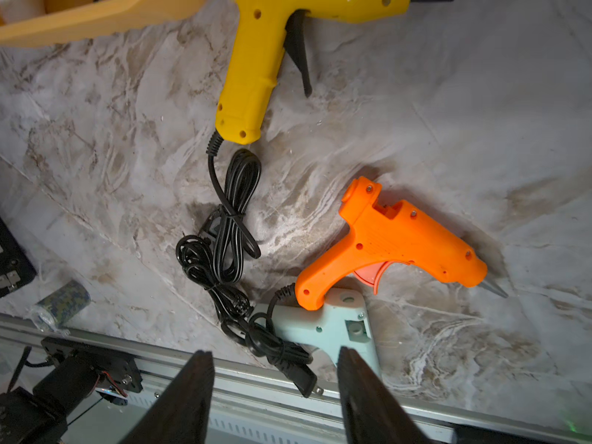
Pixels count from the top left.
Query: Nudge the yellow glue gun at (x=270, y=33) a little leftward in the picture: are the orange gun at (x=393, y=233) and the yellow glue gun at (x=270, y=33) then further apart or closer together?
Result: further apart
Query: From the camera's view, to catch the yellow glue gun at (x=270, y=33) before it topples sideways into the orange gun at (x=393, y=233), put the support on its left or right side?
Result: right
